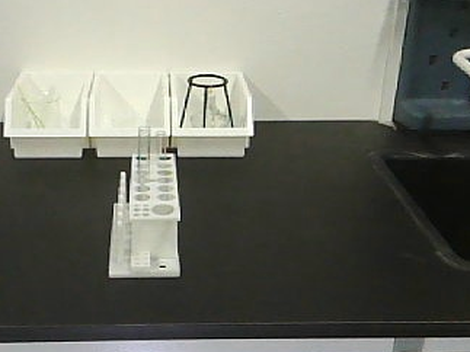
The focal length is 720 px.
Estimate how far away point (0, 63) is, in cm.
150.9
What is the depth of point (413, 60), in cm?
150.0
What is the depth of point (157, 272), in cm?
99.5
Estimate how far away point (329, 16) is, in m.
1.486
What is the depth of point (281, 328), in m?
0.900
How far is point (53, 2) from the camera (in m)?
1.459
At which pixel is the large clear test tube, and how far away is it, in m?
(143, 141), 1.350 m
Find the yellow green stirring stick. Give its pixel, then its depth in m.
(31, 109), 1.435 m
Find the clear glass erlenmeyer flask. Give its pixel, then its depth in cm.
(205, 106), 146.0 cm
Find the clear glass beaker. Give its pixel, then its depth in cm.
(44, 102), 149.7 cm
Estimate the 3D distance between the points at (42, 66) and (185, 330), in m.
0.808
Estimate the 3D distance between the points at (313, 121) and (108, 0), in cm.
50.7
